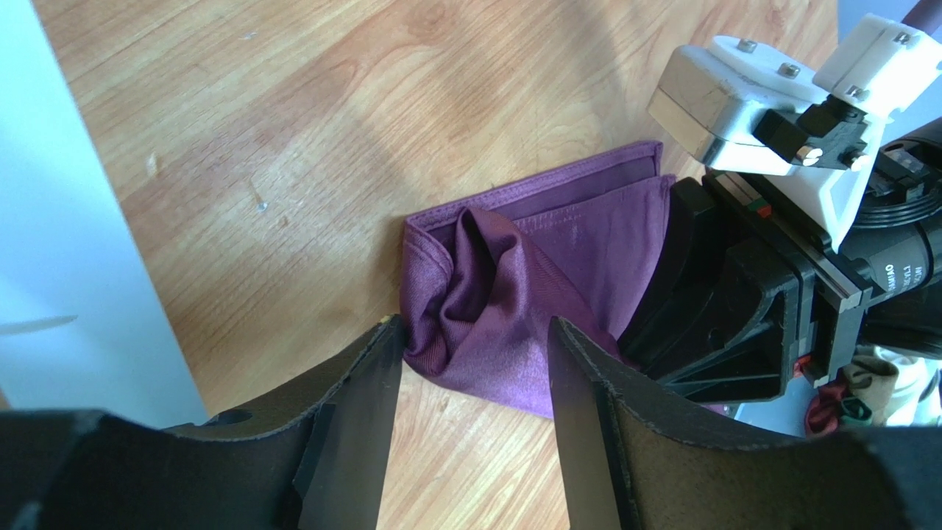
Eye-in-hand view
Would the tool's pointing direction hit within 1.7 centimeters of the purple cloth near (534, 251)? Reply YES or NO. NO
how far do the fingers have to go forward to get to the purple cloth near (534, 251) approx. 5.8 centimeters
